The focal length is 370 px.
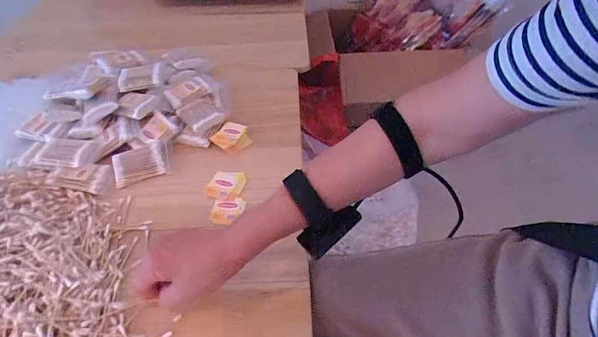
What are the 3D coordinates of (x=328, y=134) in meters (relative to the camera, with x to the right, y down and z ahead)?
(0.094, -0.109, 1.182)

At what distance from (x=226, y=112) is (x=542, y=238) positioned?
19.93 inches

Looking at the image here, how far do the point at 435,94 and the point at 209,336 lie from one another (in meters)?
0.343

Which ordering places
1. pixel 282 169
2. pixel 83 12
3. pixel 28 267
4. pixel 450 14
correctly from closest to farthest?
pixel 28 267 < pixel 282 169 < pixel 83 12 < pixel 450 14

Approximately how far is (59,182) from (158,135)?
0.512ft

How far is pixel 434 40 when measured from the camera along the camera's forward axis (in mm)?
1145

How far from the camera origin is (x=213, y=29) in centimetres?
91.6

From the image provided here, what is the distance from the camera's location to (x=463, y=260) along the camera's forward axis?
1.416ft

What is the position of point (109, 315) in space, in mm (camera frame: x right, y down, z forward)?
(-210, 162, 403)

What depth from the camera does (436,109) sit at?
327mm

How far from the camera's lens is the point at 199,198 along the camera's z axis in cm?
54.1

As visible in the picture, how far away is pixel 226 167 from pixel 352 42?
1013 mm

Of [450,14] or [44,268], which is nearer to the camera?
[44,268]

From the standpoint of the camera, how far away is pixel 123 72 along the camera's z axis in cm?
66.1

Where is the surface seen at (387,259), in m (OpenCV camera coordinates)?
(0.113, 0.116, 0.467)

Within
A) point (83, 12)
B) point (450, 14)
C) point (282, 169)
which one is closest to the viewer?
point (282, 169)

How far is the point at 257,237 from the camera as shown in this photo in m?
0.347

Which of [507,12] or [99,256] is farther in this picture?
[507,12]

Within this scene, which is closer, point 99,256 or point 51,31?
point 99,256

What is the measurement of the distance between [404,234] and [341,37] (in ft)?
2.603

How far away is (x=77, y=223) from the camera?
1.619 feet

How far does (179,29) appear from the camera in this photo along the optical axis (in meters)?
0.949

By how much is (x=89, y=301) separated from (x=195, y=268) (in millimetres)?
164
